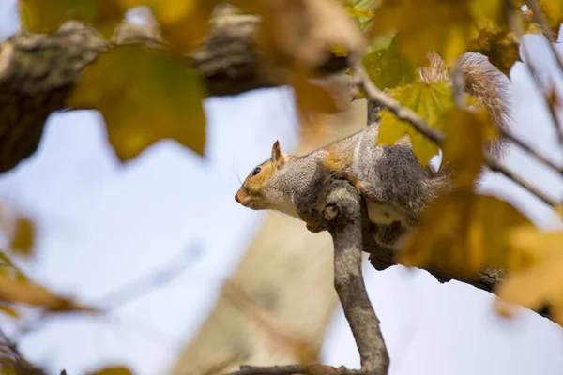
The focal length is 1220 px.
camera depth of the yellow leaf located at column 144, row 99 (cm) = 108
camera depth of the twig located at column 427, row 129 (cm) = 115
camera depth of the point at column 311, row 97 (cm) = 107
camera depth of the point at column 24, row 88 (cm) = 161
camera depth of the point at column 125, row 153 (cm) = 109
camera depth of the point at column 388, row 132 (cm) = 147
